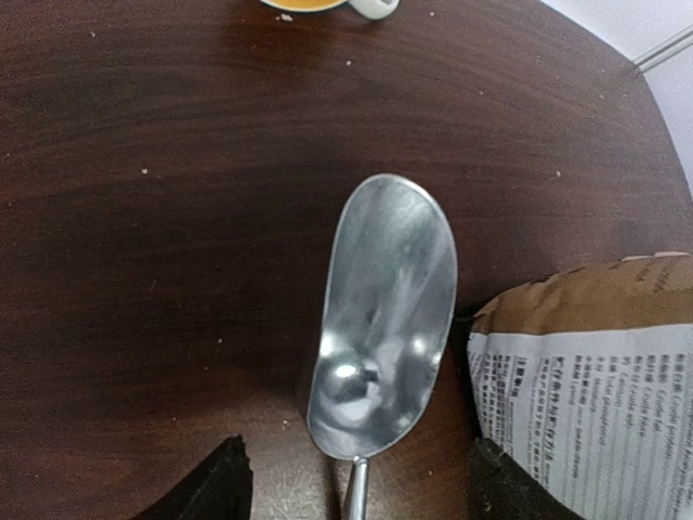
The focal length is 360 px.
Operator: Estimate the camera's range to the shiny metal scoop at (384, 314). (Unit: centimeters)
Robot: I'd estimate 14.0 centimeters.
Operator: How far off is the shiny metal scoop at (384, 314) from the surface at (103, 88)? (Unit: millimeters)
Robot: It comes to 191 millimeters.
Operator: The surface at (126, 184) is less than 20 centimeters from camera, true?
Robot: yes
